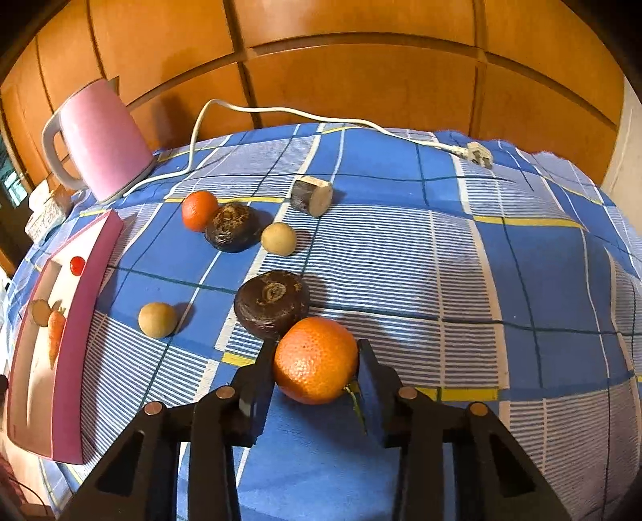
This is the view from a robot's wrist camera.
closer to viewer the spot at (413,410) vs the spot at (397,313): The spot at (413,410)
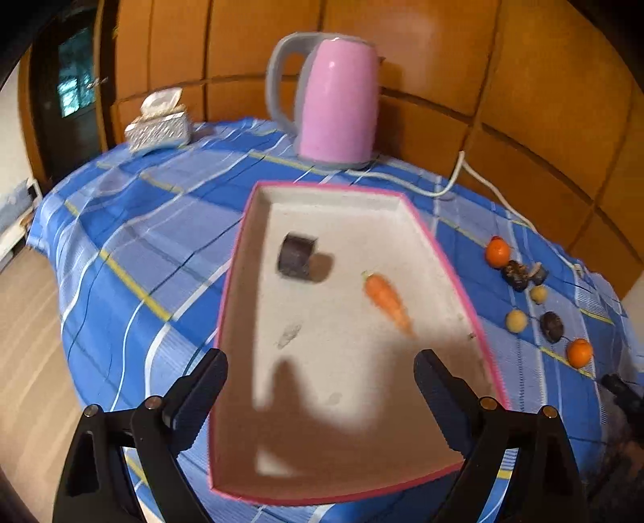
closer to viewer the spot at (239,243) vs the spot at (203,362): The spot at (203,362)
